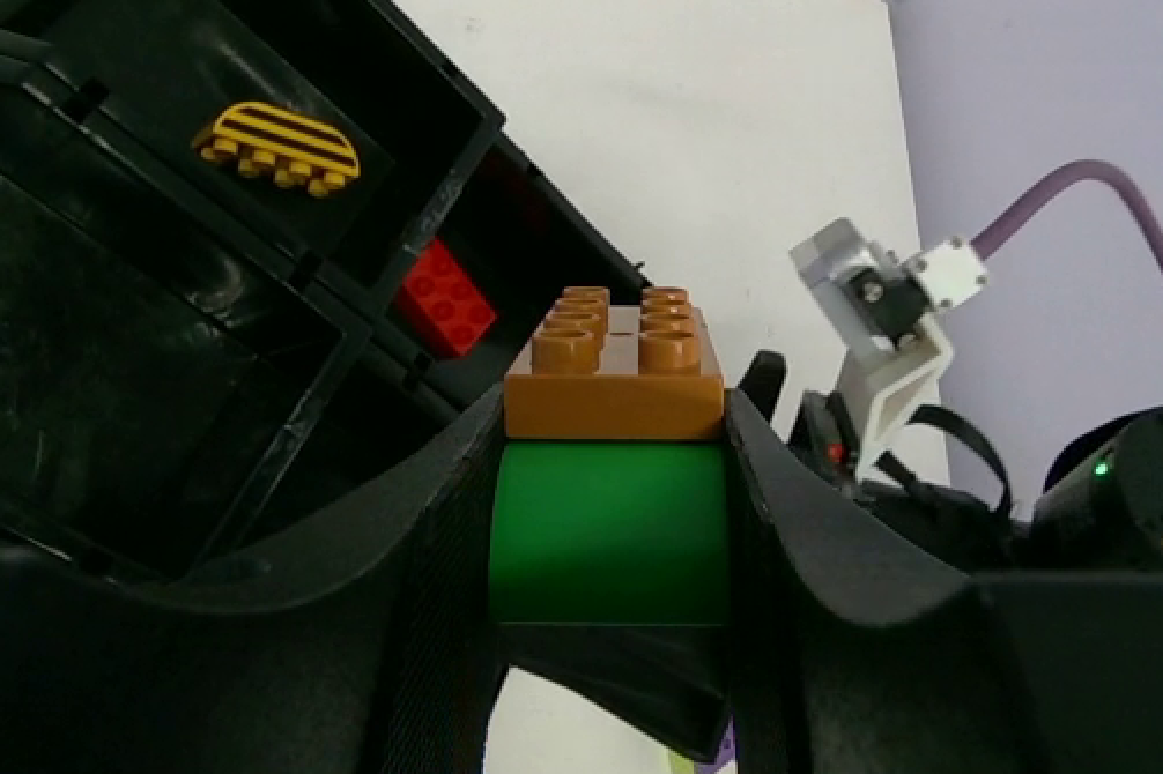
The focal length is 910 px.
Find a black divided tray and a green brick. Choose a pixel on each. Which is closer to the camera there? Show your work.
Black divided tray: at (165, 354), depth ≈ 36.7 cm
Green brick: at (606, 527), depth ≈ 11.4 cm
Depths: 11.4 < 36.7
Answer: green brick
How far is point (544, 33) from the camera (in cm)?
55.8
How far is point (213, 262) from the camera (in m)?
0.333
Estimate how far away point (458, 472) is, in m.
0.105
